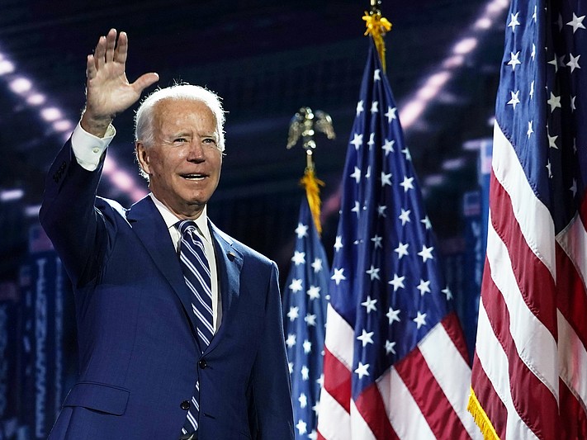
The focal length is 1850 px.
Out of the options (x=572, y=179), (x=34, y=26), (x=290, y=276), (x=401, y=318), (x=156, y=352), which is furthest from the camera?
(x=34, y=26)

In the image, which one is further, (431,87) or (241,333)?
(431,87)

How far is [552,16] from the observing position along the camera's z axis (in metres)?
6.39

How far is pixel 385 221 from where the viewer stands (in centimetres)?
792

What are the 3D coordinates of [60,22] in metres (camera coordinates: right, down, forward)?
(-1.43, -1.21, 11.33)

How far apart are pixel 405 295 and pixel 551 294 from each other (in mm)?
1956

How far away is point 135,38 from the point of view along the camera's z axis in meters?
11.1

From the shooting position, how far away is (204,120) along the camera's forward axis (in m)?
4.25

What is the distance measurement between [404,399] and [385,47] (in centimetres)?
327

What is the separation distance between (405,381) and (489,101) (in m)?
2.50

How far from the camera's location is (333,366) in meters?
7.63

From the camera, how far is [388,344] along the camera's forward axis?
755 centimetres

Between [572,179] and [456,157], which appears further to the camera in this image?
[456,157]

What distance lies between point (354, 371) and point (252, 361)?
320 cm

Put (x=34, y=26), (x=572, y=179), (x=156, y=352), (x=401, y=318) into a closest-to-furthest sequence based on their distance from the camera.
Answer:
1. (x=156, y=352)
2. (x=572, y=179)
3. (x=401, y=318)
4. (x=34, y=26)

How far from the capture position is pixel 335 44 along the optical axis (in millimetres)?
10602

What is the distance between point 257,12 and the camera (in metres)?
10.8

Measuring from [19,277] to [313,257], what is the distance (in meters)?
2.31

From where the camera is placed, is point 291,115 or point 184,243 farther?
point 291,115

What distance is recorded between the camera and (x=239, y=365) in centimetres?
411

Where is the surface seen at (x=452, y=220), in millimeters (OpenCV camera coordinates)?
(813, 4, 9478)

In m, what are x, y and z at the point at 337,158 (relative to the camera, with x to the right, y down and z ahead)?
(0.25, -0.34, 10.44)

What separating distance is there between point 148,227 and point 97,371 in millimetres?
470
